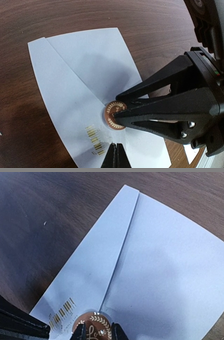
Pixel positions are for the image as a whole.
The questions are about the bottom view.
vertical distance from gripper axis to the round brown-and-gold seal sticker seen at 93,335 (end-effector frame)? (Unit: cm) 0.3 cm down.
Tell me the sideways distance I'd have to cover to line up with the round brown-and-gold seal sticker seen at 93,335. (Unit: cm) 0.4 cm left.
